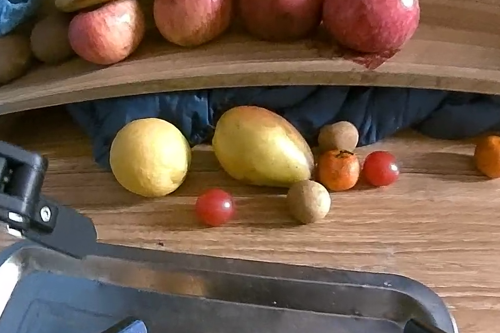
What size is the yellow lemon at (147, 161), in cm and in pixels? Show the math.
Physical size ≈ 5.4 cm
Edge pixels: (136, 194), (163, 119)
Size in the image = sqrt((163 - 136)^2 + (194 - 119)^2) = 80 px
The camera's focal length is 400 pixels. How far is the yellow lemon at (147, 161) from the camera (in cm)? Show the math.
Distance from the camera = focal length * physical size / size in the image = 400 * 5.4 / 80 = 27.0 cm
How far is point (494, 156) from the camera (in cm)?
25.5
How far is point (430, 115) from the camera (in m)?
0.287
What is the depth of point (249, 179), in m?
0.265
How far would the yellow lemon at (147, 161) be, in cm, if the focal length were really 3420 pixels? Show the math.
Distance from the camera = focal length * physical size / size in the image = 3420 * 5.4 / 80 = 230.8 cm
